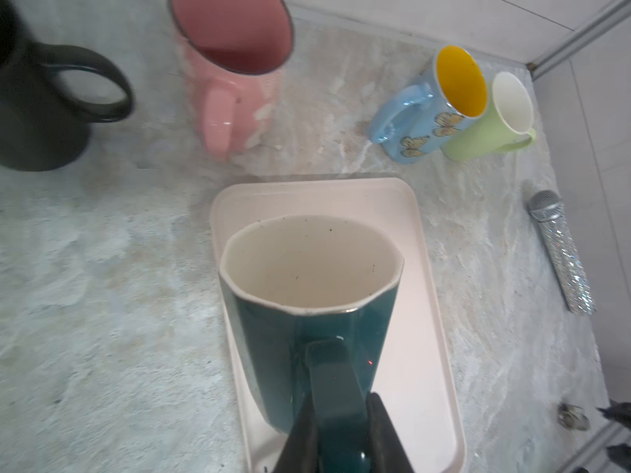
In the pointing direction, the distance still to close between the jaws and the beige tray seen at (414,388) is 0.17 m.
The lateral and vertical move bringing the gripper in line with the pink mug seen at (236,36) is 0.09 m to the left and 0.14 m up.
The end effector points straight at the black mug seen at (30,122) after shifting 0.21 m to the left and 0.08 m up.
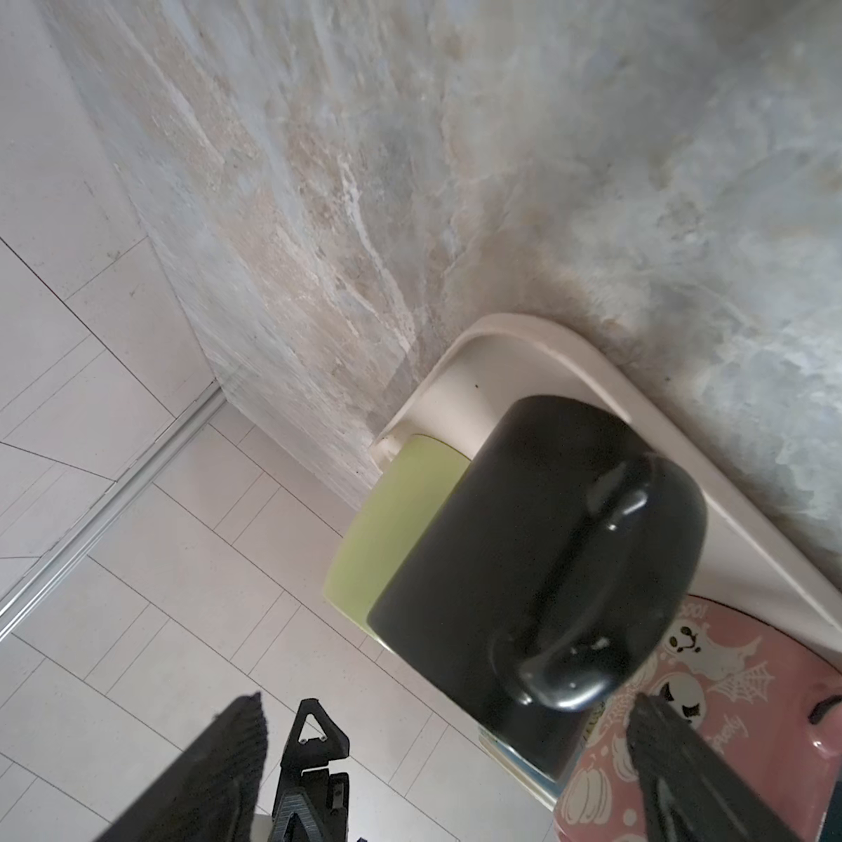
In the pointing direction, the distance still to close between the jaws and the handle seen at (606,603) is 0.03 m.
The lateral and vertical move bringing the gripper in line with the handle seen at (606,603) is 0.04 m to the right and 0.00 m up.
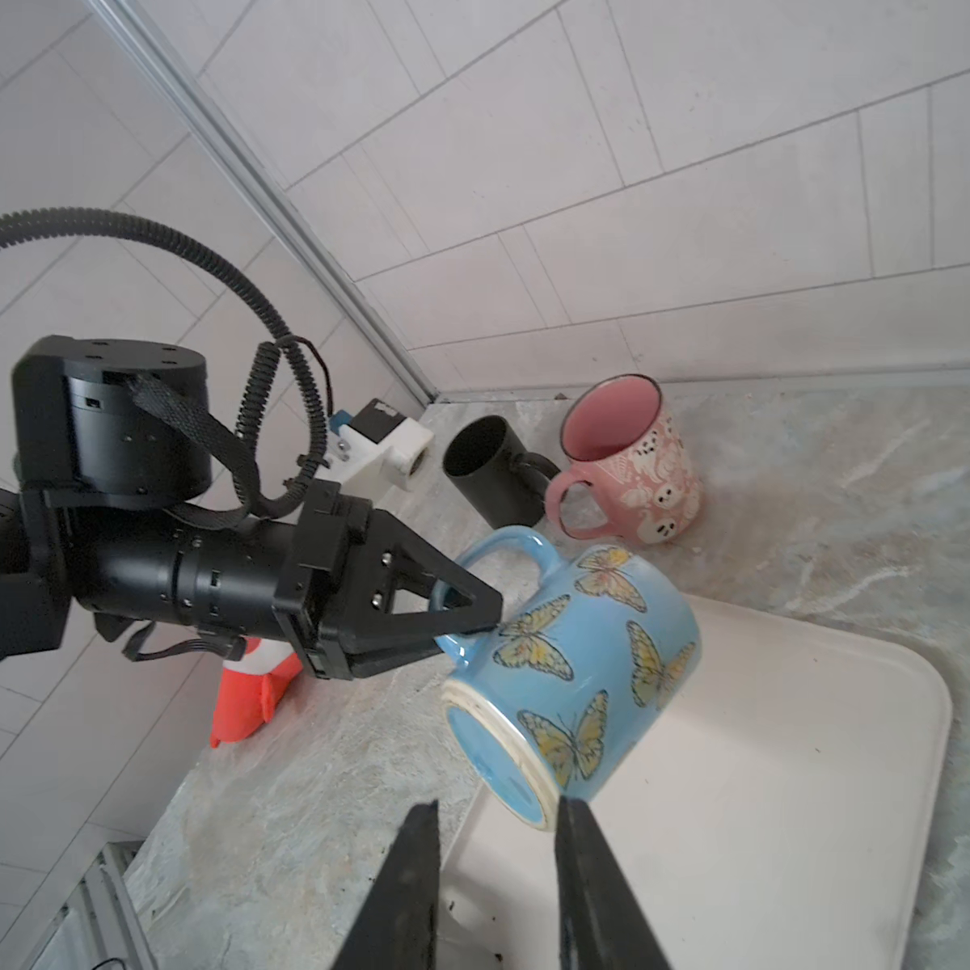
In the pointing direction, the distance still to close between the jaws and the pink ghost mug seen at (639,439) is 0.33 m.
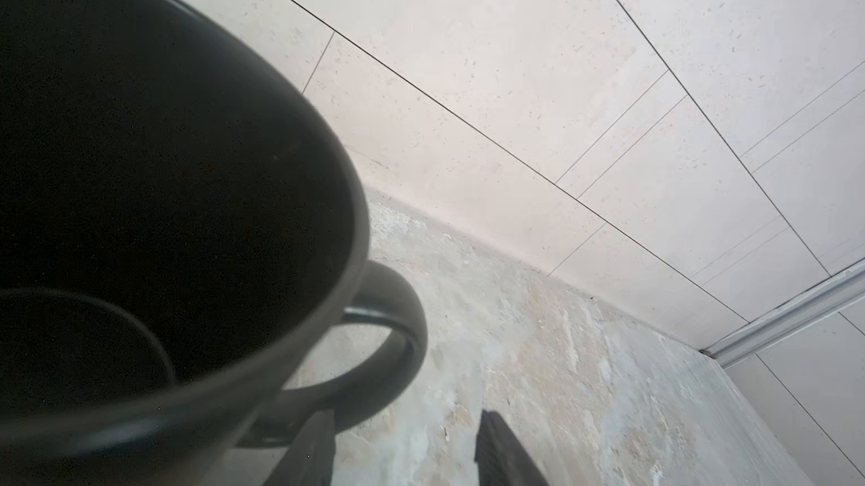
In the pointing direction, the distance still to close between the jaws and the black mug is 0.01 m.
